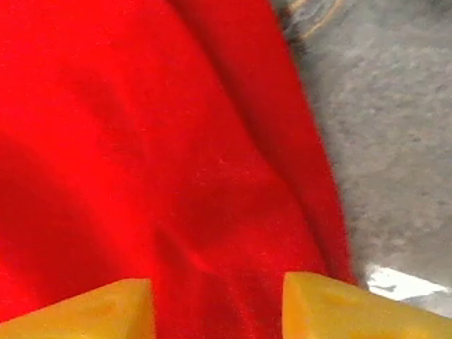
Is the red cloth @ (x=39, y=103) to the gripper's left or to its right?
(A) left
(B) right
(A)
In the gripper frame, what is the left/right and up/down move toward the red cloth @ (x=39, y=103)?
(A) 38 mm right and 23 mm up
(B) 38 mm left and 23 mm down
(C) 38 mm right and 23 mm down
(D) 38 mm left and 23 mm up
(D)
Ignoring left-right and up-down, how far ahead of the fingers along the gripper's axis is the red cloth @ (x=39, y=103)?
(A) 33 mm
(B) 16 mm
(A)
